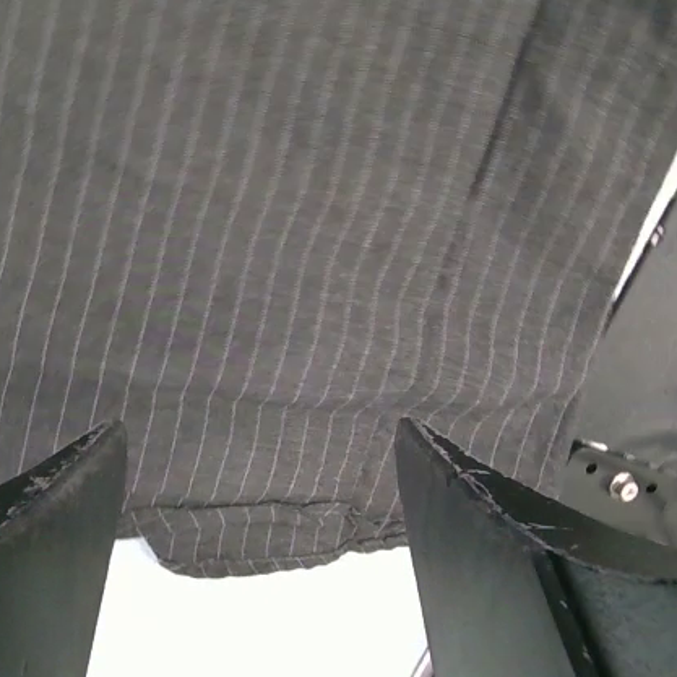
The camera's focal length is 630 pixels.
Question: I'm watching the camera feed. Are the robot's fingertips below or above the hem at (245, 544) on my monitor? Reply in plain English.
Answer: In the 2D image, the robot's fingertips are above the hem at (245, 544).

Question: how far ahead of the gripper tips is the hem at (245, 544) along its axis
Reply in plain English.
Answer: Looking down the gripper's axis, the fingertips are behind the hem at (245, 544) by 1.8 in.

